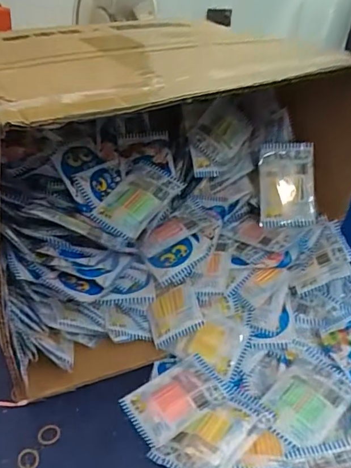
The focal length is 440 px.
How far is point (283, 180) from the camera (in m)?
0.548
